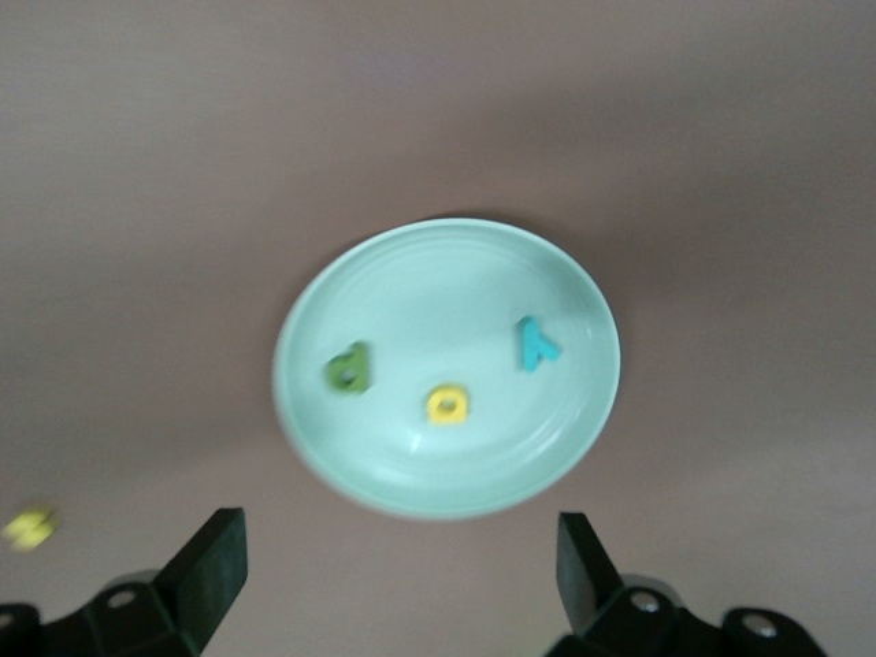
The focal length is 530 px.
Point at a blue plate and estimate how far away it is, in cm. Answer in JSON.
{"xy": [448, 356], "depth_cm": 32.6}
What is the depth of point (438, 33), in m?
0.25
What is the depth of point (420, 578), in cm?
41.7
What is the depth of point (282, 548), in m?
0.40
